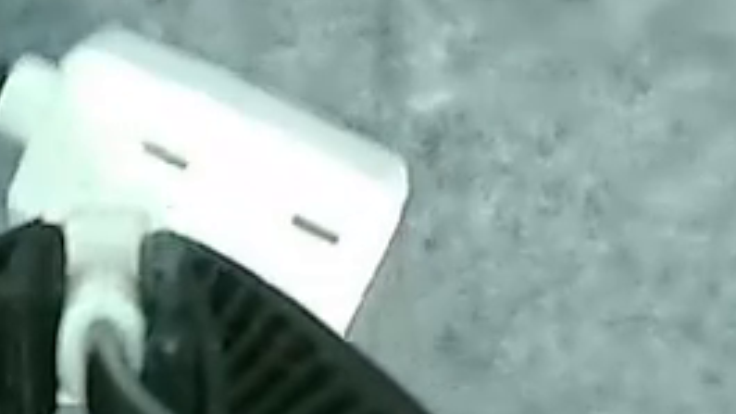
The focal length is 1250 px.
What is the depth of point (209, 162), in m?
0.162
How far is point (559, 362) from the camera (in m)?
0.175
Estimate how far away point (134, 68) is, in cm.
16.6
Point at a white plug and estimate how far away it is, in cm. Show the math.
Pixel: (131, 126)
Opposite edges: (1, 99), (391, 237)
Span in the image = sqrt((391 - 1)**2 + (237 - 99)**2) = 414 px
Physical span ~ 5.7 cm
Depth = focal length * physical span / span in the image = 1250 * 5.7 / 414 = 17.2 cm
